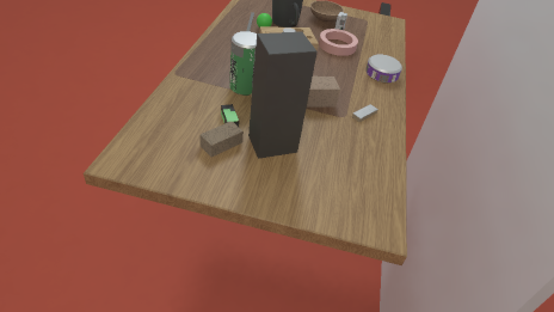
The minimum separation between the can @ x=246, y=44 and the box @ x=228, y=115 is 6.2 cm.
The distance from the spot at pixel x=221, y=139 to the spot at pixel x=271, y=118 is 10.5 cm.
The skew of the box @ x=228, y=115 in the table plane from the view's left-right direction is 71 deg.
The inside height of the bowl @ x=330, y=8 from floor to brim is 3.3 cm.
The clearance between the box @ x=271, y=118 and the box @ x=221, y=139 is 1.6 cm.
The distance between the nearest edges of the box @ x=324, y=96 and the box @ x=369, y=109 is 4.4 cm.
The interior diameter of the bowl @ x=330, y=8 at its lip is 9.3 cm.
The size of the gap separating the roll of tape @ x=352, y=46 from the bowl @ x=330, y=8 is 6.1 cm.
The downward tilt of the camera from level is 44 deg.
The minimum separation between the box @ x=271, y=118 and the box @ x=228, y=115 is 2.6 cm.
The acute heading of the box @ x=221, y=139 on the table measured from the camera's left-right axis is 41 deg.
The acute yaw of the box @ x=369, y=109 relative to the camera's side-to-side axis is 40 deg.
